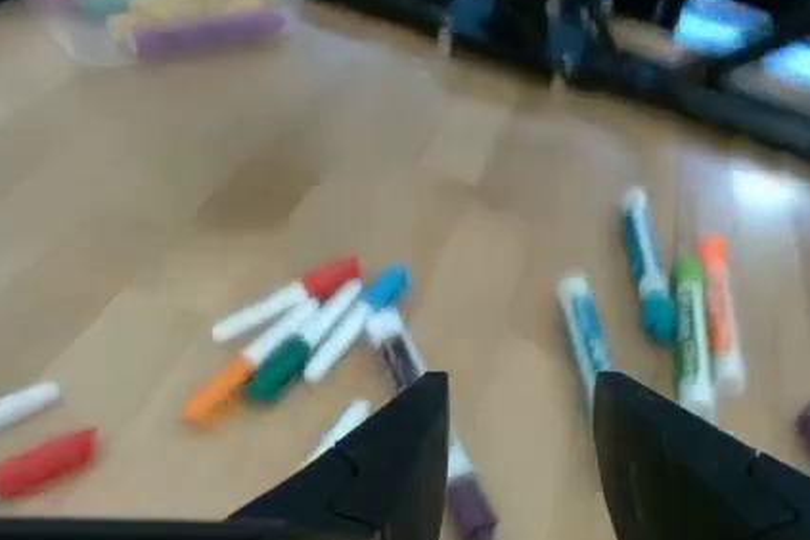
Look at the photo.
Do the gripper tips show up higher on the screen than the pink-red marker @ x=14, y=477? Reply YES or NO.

YES.

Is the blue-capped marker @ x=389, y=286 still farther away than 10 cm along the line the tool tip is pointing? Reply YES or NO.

YES

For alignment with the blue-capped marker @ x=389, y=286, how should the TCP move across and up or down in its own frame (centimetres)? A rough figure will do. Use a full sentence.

The in-plane displacement from the gripper axis to the blue-capped marker @ x=389, y=286 amounts to 4 cm to the left and 6 cm down.

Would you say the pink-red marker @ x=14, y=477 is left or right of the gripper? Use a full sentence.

To bring the tool in line with the pink-red marker @ x=14, y=477, nudge it left.

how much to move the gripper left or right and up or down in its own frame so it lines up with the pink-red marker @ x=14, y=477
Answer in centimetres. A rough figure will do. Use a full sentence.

To center the pink-red marker @ x=14, y=477 on the tool axis, the gripper moves 17 cm to the left and 9 cm down.

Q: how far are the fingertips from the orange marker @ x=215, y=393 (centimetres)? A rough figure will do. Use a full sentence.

The straight-line distance between the gripper tips and the orange marker @ x=215, y=393 is 20 cm.

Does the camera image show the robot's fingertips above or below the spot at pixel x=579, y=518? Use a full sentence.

The robot's fingertips appear above the spot at pixel x=579, y=518 in the camera image.

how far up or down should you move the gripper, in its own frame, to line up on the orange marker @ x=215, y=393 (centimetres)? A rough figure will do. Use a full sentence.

The up/down move of the end effector in its own frame that lines it up with the orange marker @ x=215, y=393 is 8 cm down.

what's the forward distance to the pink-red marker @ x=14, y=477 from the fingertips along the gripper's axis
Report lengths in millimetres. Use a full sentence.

Measured along the approach axis, the fingertips are short of the pink-red marker @ x=14, y=477 by 97 mm.

